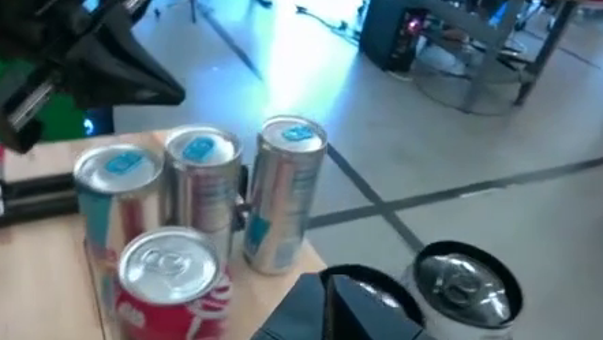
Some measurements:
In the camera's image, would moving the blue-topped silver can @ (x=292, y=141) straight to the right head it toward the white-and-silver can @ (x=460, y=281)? Yes
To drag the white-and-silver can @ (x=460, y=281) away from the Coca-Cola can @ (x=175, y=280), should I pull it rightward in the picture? Yes
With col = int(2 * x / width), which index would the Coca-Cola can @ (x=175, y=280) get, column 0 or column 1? Column 0
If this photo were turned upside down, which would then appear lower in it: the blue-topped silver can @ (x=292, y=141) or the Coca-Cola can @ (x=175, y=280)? The blue-topped silver can
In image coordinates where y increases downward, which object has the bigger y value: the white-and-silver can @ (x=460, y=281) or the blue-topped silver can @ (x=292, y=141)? The white-and-silver can
